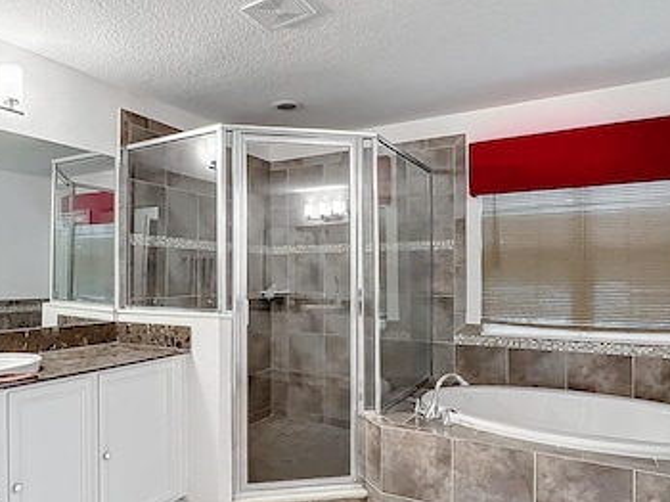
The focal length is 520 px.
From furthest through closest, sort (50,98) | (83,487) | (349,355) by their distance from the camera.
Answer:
(349,355), (50,98), (83,487)

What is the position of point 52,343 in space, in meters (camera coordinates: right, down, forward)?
(-1.46, 0.48, 2.41)

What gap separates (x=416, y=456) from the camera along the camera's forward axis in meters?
2.53

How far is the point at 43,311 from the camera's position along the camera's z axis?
7.85 feet

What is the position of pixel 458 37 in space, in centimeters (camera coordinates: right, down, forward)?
(52, -96, 256)

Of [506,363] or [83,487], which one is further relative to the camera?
[506,363]

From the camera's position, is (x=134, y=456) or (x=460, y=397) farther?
(x=460, y=397)

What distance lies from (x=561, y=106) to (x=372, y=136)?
1302 millimetres

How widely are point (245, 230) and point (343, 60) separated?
3.26ft

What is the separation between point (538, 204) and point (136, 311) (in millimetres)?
2569

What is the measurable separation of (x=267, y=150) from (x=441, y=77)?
1051 millimetres

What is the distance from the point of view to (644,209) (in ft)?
11.1

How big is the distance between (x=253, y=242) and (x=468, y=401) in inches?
66.9

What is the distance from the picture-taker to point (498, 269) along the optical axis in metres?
3.64

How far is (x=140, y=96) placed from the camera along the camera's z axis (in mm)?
2991

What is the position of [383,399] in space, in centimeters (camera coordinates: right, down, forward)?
(24, 83, 293)

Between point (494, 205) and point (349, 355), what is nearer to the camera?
point (349, 355)

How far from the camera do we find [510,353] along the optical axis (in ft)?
11.6

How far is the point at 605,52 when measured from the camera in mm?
2884

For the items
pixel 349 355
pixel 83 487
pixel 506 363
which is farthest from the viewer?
pixel 506 363

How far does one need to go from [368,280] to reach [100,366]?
1494mm

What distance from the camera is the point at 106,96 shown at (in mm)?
2743
